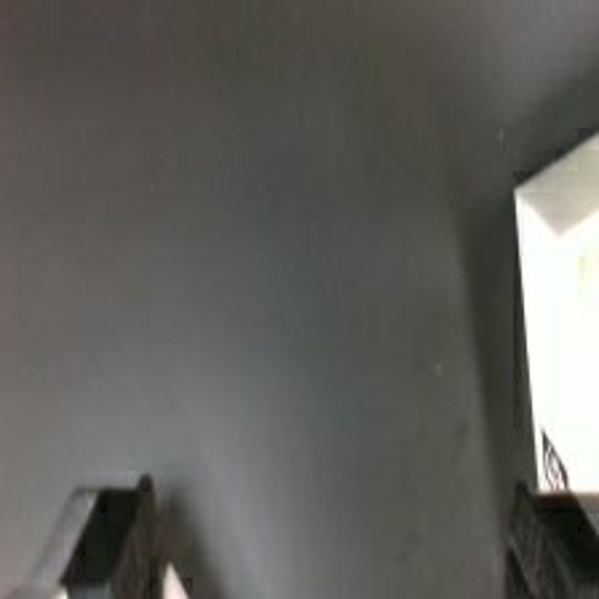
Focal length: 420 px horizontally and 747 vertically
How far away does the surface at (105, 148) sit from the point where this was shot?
16.4 centimeters.

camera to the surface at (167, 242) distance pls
17.6 centimeters.

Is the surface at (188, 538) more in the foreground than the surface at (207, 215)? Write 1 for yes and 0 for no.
0

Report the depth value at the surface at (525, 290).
19.5 centimeters.

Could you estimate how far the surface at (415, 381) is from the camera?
20.4 centimeters.

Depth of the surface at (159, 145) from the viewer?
16.6 centimeters.

